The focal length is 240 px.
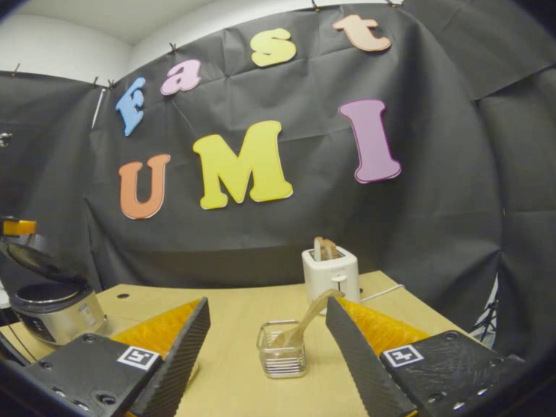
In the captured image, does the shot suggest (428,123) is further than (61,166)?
No

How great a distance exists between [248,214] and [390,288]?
0.561 m

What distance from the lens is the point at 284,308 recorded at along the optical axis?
63.7cm

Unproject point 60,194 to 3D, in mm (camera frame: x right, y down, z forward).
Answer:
(-1105, -98, 830)

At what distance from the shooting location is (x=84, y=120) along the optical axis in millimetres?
951

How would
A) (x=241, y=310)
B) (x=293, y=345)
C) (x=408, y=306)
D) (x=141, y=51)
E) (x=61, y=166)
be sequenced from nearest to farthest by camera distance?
(x=293, y=345) → (x=408, y=306) → (x=241, y=310) → (x=61, y=166) → (x=141, y=51)

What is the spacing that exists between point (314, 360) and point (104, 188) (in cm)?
123.5

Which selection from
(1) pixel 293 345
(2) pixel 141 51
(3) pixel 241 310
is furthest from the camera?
(2) pixel 141 51

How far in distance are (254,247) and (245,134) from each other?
471 mm

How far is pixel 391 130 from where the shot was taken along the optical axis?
71.2 cm

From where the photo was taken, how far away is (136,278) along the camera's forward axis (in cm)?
96.3

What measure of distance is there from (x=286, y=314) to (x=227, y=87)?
0.982 meters

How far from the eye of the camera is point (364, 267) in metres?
0.783

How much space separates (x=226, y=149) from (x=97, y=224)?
836mm

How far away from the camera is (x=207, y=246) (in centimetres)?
86.9

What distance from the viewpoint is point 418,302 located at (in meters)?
0.519

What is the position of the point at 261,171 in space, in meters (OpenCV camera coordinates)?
(-0.057, -0.149, 0.829)

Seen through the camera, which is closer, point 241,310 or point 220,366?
point 220,366

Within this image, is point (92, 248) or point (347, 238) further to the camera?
point (92, 248)

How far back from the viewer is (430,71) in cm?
62.2

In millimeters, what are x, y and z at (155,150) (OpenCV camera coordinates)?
(-552, -305, 952)

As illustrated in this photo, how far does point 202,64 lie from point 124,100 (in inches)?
20.64

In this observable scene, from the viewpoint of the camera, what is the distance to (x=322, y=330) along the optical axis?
18.83 inches
